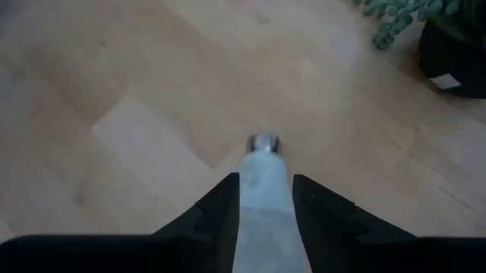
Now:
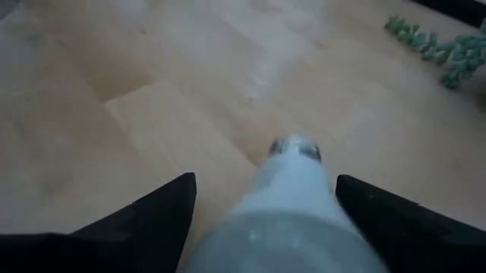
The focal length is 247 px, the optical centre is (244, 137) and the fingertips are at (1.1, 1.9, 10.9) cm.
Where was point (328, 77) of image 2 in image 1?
[269, 61]
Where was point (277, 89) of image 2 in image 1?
[224, 86]
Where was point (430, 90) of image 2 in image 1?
[361, 55]
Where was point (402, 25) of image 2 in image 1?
out of view
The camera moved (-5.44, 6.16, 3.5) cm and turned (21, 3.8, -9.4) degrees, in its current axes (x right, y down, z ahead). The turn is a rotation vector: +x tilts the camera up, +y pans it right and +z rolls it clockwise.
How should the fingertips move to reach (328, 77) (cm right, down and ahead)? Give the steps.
In image 1: (269, 61)
Lens distortion: small
Corrected for the turn = (269, 61) rotated by (-21, -3.8, 9.4) degrees = (256, 157)
Shift in y = 157 - 77 = 80 px
Pixels from centre = 157 - 137 = 20 px
Depth = (focal length × move down - pixels from centre × move ahead) / shift = (247 × 6.16 - 20 × 3.5) / 80 = (1521.52 - 70) / 80 = 1451.52 / 80 = 18.1 cm
Right of the camera = (x - centre x) × depth / focal length = (328 - 244) × 18.1 / 247 = 6.2 cm
Down from the camera = (y - centre y) × depth / focal length = (77 - 137) × 18.1 / 247 = -4.4 cm
Offset = (right, down, depth) - fingertips = (6.2, -4.4, 18.1) - (1.1, 1.9, 10.9) = (5.1, -6.3, 7.2) cm
Would the fingertips close on that exact spot? no
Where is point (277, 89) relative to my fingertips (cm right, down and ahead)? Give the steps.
In image 1: (224, 86)
Lens distortion: small
Corrected for the turn = (224, 86) rotated by (-21, -3.8, 9.4) degrees = (209, 173)
Shift in y = 173 - 89 = 84 px
Pixels from centre = 173 - 137 = 36 px
Depth = (focal length × move down - pixels from centre × move ahead) / shift = (247 × 6.16 - 36 × 3.5) / 84 = (1521.52 - 126) / 84 = 1395.52 / 84 = 16.6 cm
Right of the camera = (x - centre x) × depth / focal length = (277 - 244) × 16.6 / 247 = 2.2 cm
Down from the camera = (y - centre y) × depth / focal length = (89 - 137) × 16.6 / 247 = -3.2 cm
Offset = (right, down, depth) - fingertips = (2.2, -3.2, 16.6) - (1.1, 1.9, 10.9) = (1.1, -5.1, 5.7) cm
Would the fingertips close on that exact spot? no
